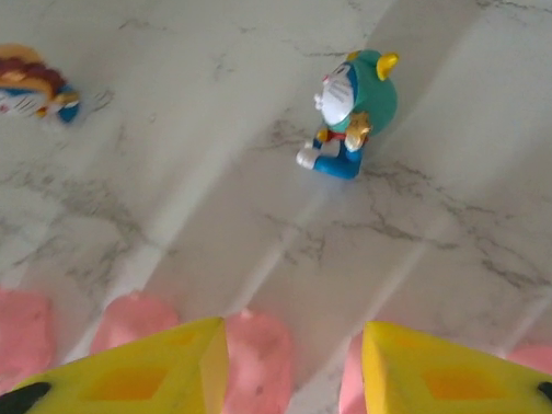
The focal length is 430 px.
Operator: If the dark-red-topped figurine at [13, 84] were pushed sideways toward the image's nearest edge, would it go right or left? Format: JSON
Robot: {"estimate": "left"}
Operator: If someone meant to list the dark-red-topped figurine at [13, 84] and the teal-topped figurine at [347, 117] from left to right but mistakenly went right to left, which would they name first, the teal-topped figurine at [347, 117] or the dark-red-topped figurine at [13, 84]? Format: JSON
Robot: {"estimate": "the teal-topped figurine"}
